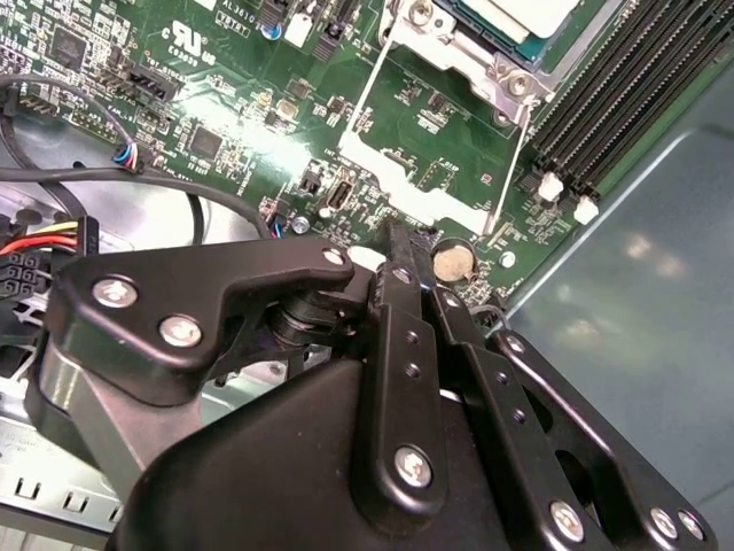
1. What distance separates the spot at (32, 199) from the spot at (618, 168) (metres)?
They're about 0.273 metres apart.
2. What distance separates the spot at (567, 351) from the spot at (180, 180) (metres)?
They're about 0.178 metres apart.
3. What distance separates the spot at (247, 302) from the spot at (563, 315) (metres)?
They're about 0.155 metres apart.
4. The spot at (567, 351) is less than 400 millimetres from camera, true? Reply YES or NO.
YES
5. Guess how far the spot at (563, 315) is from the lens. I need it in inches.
7.9 inches from the camera.
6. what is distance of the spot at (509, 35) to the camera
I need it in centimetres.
The depth is 16.4 centimetres.
